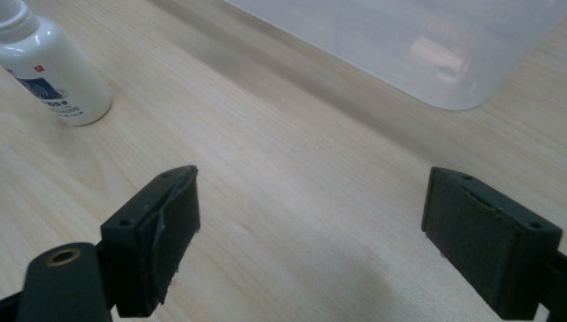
distance camera pixel x=539, y=188
Reply in plain English.
The camera is 14.6 centimetres from pixel x=539, y=188.

Checking: how far is pixel x=379, y=75 from my camera right now? Reply in plain English.
It's 18.5 centimetres away.

Pixel x=483, y=130 farther than the bottle at x=49, y=72 by? Reply in plain English.
Something like 2.2 centimetres.

